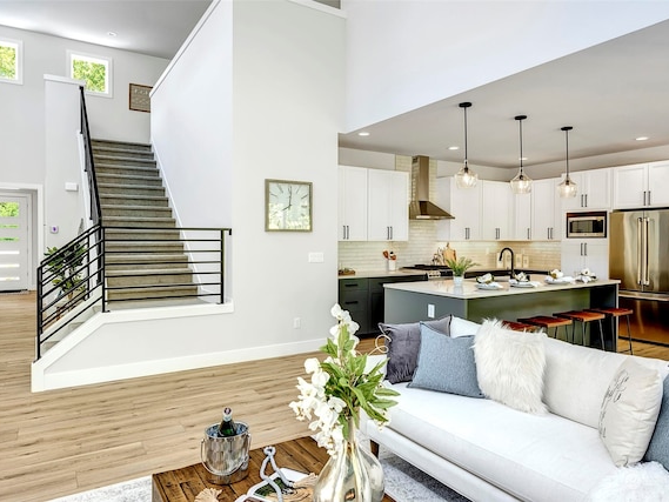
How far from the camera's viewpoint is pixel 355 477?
53.8 inches

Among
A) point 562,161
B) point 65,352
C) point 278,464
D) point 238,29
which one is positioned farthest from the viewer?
point 562,161

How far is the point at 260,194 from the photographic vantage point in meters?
5.03

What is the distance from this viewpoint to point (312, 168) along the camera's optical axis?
213 inches

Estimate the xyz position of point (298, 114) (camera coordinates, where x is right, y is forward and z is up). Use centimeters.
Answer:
(-43, 528, 161)

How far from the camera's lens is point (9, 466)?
2684mm

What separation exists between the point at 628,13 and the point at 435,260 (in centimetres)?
518

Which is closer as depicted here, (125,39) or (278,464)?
(278,464)

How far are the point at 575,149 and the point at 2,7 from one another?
969 cm

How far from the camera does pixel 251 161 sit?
496 centimetres

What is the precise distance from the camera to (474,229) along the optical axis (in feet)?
25.9

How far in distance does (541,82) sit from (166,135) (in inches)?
225

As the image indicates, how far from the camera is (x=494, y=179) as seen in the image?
886cm

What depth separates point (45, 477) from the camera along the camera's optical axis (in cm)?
255

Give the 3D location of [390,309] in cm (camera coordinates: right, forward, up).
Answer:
(63, 503, -66)

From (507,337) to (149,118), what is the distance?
904cm

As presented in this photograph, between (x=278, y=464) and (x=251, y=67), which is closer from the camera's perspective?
(x=278, y=464)

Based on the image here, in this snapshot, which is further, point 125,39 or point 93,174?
point 125,39

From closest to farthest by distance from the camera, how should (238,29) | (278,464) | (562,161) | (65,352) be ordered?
(278,464), (65,352), (238,29), (562,161)

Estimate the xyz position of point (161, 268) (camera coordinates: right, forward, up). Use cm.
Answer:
(-229, 594, -23)

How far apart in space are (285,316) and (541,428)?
3.49 m

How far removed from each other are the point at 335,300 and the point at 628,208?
432 cm

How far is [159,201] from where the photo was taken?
7.15 m
